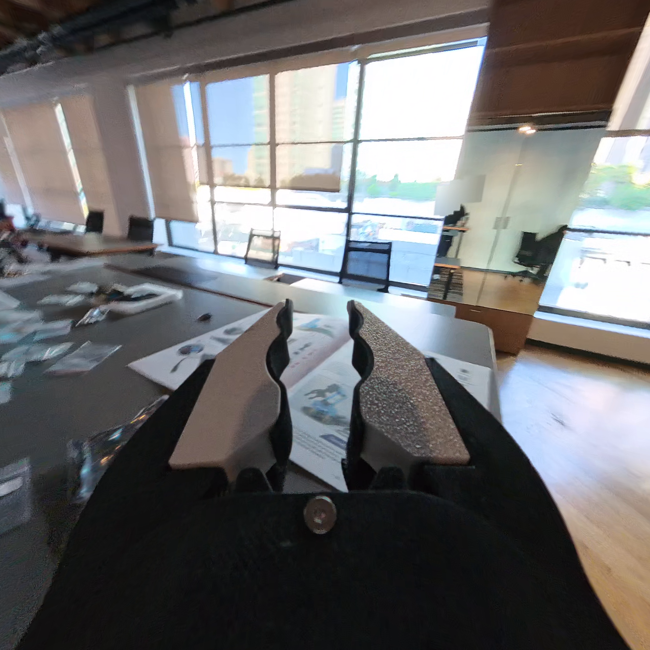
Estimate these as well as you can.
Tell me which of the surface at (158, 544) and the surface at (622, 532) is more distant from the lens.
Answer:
surface at (622, 532)
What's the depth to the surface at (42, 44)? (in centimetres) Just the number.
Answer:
356
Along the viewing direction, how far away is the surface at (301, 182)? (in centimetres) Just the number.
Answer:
373
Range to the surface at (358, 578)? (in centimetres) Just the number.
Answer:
4
